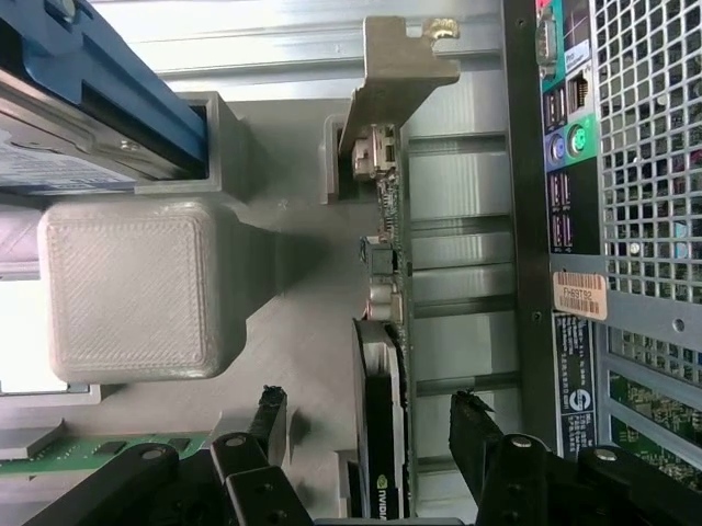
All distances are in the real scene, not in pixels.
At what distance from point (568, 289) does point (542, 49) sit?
0.340 ft

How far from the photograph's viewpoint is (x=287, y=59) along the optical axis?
0.21m

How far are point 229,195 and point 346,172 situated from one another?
0.171 ft

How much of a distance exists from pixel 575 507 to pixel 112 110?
13.3 centimetres

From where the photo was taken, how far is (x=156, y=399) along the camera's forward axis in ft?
0.68

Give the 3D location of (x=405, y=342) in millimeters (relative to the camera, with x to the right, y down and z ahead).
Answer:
(17, 23, 134)

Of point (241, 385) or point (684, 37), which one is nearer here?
point (684, 37)

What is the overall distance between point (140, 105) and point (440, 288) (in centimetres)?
15.3

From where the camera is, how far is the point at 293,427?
0.21 m

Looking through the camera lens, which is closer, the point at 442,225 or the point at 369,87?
the point at 369,87

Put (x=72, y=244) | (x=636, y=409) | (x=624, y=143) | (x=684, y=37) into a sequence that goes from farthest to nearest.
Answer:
(x=636, y=409)
(x=624, y=143)
(x=684, y=37)
(x=72, y=244)

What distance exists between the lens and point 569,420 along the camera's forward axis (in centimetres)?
20.1

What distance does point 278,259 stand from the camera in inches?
8.15

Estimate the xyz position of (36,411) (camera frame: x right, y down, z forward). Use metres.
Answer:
(-0.148, 0.068, 0.201)

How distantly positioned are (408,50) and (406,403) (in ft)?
0.32

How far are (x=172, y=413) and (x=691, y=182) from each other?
0.728 feet

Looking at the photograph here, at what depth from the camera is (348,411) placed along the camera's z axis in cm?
21.3

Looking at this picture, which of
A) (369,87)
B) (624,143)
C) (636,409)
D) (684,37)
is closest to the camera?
(369,87)

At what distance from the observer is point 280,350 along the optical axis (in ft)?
0.69

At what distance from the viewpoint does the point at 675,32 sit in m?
0.12

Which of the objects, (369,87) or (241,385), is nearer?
(369,87)

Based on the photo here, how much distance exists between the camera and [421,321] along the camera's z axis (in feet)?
0.71

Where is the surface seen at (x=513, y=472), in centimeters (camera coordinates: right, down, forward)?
(3.3, 4.1, 8.5)
